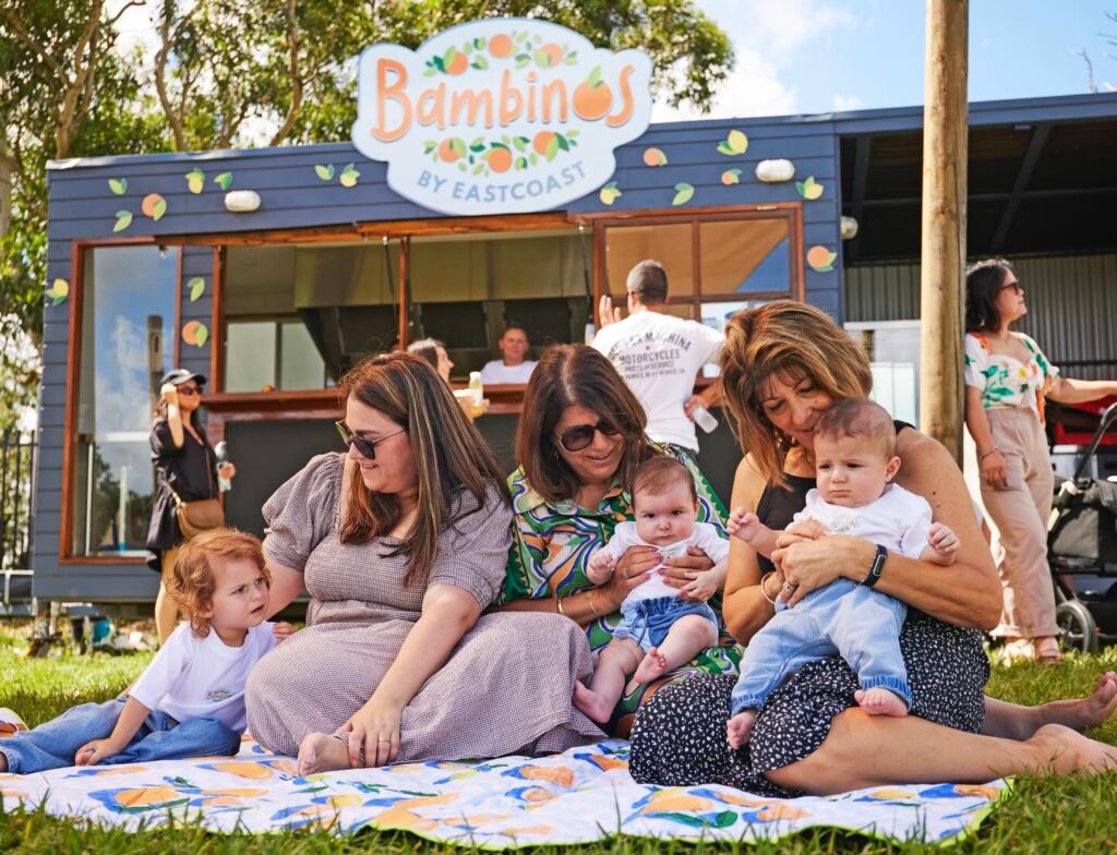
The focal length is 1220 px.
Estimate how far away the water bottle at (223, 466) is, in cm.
812.5
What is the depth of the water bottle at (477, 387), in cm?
713.7
